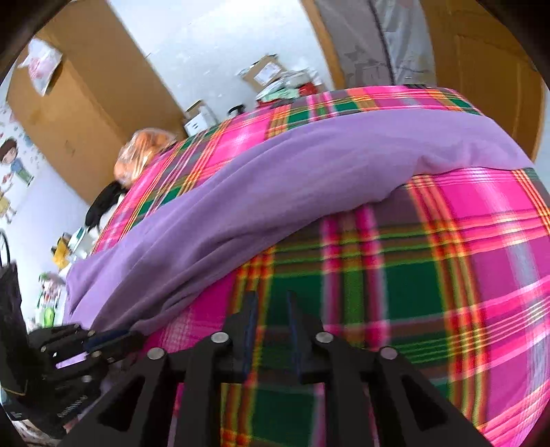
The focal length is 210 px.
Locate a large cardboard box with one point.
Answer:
[86,86]

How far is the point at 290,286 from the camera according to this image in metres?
0.137

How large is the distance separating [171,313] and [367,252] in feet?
0.523

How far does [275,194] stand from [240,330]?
0.381ft

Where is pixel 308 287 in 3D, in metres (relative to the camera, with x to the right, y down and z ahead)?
(0.023, 0.030, 0.131)

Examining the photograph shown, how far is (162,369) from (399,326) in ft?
0.379

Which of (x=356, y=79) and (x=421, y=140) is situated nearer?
(x=421, y=140)

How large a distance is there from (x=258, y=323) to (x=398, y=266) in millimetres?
97

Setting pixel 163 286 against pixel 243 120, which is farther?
pixel 243 120

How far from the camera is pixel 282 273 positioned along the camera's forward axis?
0.145 meters

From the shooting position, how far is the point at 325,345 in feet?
0.237

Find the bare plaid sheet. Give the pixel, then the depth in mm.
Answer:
(395, 292), 106 mm

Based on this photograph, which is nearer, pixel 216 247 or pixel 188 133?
pixel 216 247

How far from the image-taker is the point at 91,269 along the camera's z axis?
0.258 metres

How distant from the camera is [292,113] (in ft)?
0.977

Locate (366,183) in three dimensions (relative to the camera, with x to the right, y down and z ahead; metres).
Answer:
(0.070, -0.043, 0.141)

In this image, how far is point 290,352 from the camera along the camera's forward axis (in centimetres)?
11.1

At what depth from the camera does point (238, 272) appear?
0.159 m

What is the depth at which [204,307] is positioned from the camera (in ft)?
0.501
